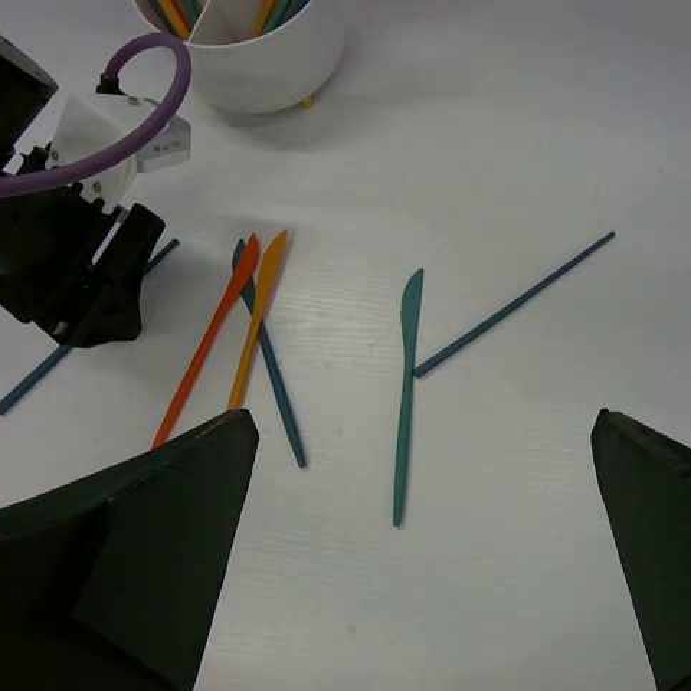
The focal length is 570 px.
How far past the fingertips, in the pointing direction, is the yellow-orange knife at column 272, row 259 in millimetres?
=> 254 millimeters.
Relative to the gripper, how far over to the left or right is the yellow-orange knife at column 272, row 259 in millimetres?
=> 116 millimeters left.
how far ahead along the gripper direction is the white cup at column 244, row 72
In millimetres, please.
=> 335 millimeters.
Depth of the dark blue stick at column 557, row 274 from the viewer in millimetres?
=> 426 millimeters.
